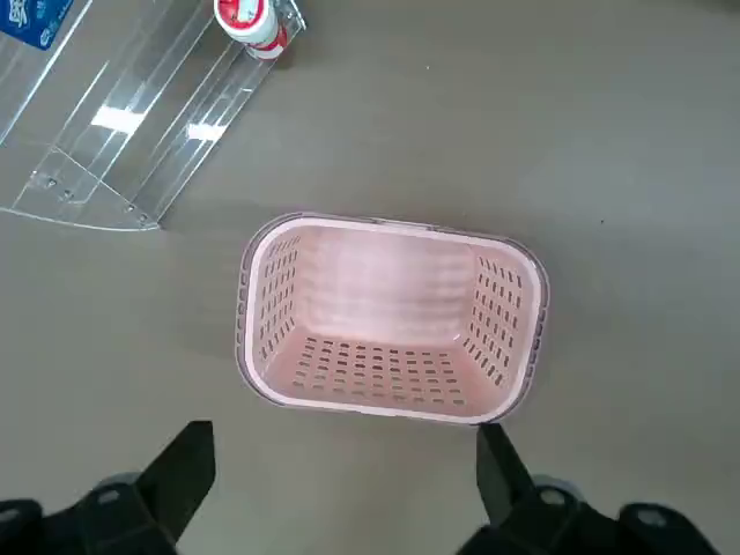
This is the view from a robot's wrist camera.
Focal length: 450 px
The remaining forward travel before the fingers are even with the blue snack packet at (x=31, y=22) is 7.9 in.
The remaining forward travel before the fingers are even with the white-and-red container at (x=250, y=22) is 12.1 in.
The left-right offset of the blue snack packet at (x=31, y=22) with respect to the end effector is 9.8 in left.
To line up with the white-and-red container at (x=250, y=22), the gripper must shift left.
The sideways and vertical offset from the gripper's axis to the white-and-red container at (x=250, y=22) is 4.5 in left and 10.5 in up.
